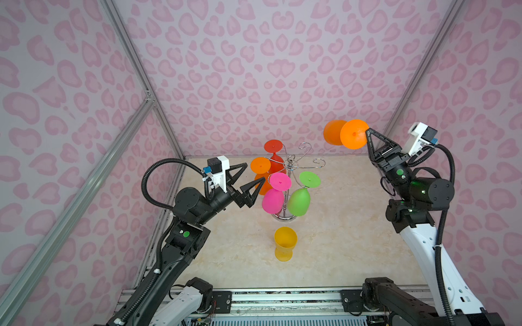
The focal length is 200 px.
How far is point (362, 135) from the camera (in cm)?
51.7
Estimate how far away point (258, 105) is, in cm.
101.5
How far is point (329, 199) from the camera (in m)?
1.038
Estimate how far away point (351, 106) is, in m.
1.023
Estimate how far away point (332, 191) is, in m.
1.071
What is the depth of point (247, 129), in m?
1.123
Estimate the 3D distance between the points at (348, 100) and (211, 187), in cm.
82.4
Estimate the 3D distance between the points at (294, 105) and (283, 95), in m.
0.079
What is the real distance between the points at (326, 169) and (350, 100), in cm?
38.6
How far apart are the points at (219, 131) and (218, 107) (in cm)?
14.8
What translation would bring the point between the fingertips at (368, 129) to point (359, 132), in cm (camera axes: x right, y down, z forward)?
-2.2, 0.5, 0.3
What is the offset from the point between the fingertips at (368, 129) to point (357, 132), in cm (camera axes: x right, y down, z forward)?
-2.5, 0.5, 0.3
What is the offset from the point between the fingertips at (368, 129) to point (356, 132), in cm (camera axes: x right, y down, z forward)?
-2.9, 0.6, 0.3
